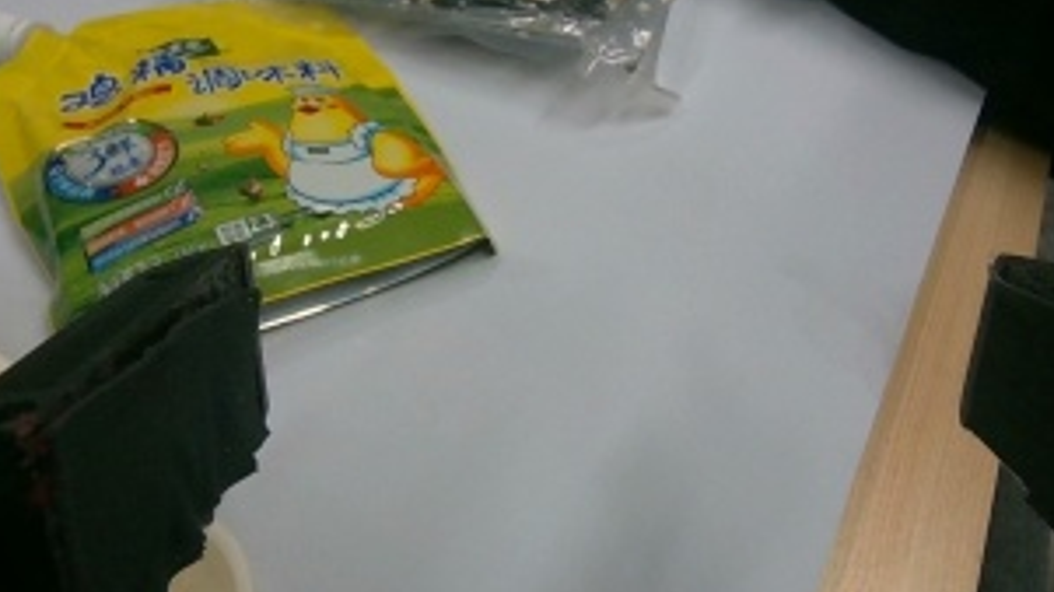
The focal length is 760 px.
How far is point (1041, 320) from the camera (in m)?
0.08
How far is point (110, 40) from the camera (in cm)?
31.8
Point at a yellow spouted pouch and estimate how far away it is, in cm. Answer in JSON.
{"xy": [201, 124], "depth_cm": 26.6}
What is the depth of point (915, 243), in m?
0.30
